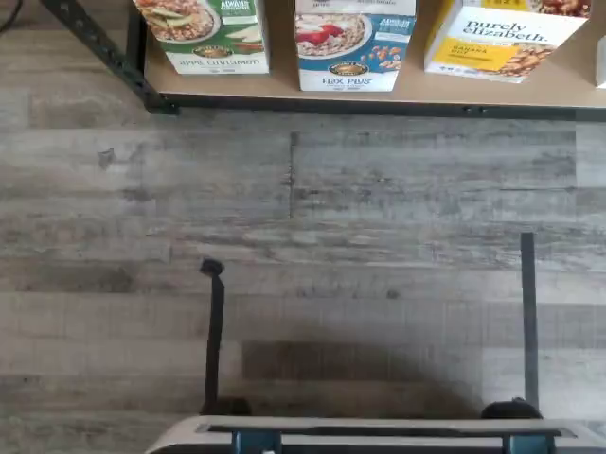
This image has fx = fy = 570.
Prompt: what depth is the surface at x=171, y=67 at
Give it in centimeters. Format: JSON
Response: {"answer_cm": 78.6}

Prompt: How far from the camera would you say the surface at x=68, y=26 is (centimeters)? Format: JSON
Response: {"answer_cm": 56.9}

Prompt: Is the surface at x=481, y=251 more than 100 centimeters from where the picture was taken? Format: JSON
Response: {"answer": false}

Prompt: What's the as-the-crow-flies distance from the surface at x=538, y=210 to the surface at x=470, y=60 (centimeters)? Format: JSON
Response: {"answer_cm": 26.1}

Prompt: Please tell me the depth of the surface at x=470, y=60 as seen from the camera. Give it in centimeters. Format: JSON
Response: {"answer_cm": 71.4}

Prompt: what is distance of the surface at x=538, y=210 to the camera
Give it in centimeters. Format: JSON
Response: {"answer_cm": 84.3}

